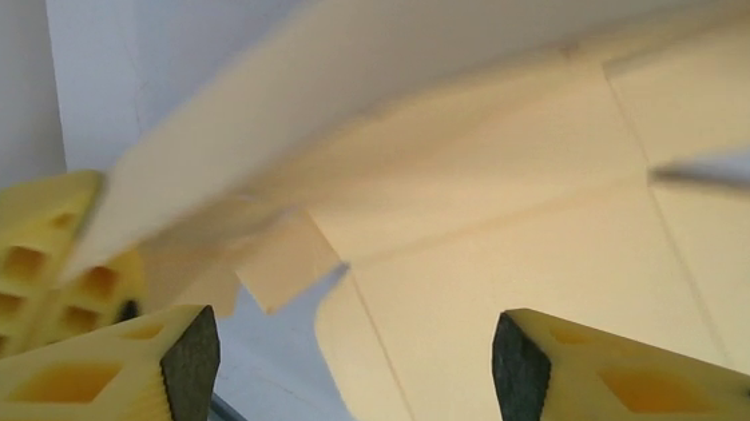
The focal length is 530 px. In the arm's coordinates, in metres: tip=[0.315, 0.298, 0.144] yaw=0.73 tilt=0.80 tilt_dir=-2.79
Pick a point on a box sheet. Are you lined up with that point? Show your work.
Box sheet: at (512, 211)
Going straight down, the gripper lands at: (606, 187)
Gap right in the image ≈ -0.034 m
Gap up in the image ≈ -0.017 m
Image right, in the arm's axes = (cos(yaw), sin(yaw)) = (cos(0.73), sin(0.73)) = (0.745, 0.667)
Image up, in the arm's axes = (-sin(yaw), cos(yaw)) = (-0.667, 0.745)
Move = gap right · image right + gap up · image up = -0.034 · (0.745, 0.667) + (-0.017) · (-0.667, 0.745) = (-0.014, -0.035) m
Goal = tip + move = (0.315, 0.298) + (-0.014, -0.035) = (0.301, 0.263) m
Length of the move = √((-0.014)² + (-0.035)²) = 0.038 m
Lined up (within 0.02 m)? 0.038 ≥ 0.02, so no
